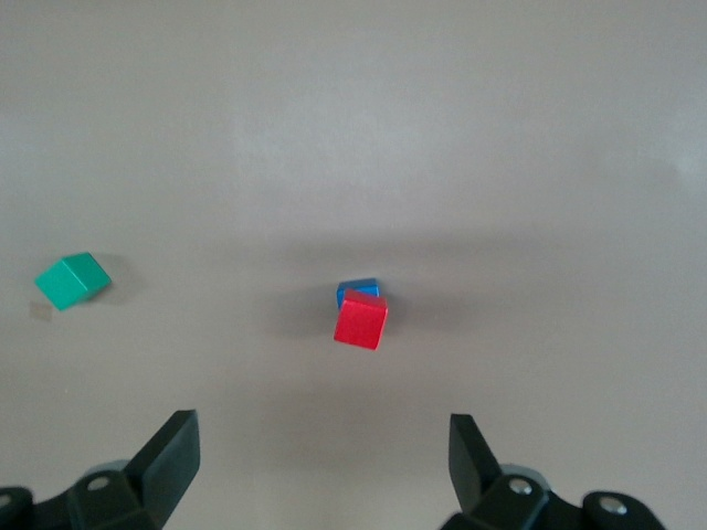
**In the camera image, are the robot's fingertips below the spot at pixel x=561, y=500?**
No.

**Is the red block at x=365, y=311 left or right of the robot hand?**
Right, that's it.

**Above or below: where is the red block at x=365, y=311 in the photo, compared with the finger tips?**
The red block at x=365, y=311 appears above the finger tips in the photo.

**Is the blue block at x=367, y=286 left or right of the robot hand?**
Right, that's it.

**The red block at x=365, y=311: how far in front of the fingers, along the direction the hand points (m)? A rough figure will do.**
Approx. 0.29 meters.

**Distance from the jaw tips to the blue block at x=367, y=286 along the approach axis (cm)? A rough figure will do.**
35 centimeters forward.

